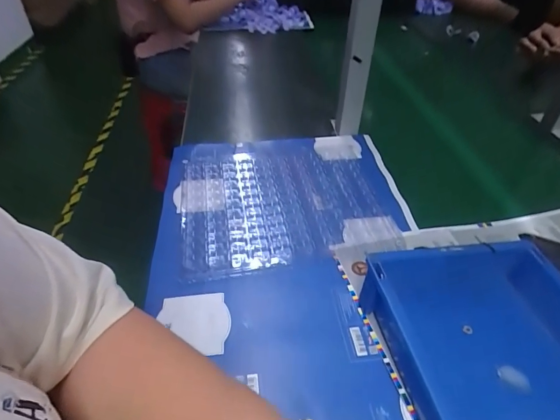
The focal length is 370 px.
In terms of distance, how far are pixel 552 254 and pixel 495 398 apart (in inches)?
11.78

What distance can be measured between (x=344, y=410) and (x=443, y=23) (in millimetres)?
1656

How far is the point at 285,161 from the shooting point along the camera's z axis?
63.0 cm

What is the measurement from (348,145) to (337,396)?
18.57 inches

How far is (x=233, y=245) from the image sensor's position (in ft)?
1.649

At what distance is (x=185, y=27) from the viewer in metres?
1.305

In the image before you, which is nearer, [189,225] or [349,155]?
[189,225]

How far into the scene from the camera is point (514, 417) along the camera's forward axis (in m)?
0.342

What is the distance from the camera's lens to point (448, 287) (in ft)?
1.329

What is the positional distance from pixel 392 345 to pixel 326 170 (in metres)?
0.325

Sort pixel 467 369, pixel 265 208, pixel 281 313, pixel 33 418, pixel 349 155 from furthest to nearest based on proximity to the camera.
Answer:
pixel 349 155
pixel 265 208
pixel 281 313
pixel 467 369
pixel 33 418

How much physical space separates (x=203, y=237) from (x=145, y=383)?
0.257m

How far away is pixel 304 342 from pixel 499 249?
25.4 cm

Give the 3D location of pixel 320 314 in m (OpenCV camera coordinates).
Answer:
(0.046, 0.119, 0.426)

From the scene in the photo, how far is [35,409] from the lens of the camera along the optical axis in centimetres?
21.3

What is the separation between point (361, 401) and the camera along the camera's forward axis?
1.168 feet

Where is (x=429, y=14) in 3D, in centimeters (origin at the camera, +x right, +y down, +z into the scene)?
(63.6, -83.0, 158.2)

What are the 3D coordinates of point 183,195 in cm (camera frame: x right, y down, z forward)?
(-15.3, -2.3, 58.9)

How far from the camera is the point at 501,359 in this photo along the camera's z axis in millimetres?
381

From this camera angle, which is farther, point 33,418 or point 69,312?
point 69,312

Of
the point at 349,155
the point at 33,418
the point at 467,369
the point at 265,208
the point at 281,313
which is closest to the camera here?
the point at 33,418

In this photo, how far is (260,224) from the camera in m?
0.535

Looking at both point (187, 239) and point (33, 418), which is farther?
point (187, 239)
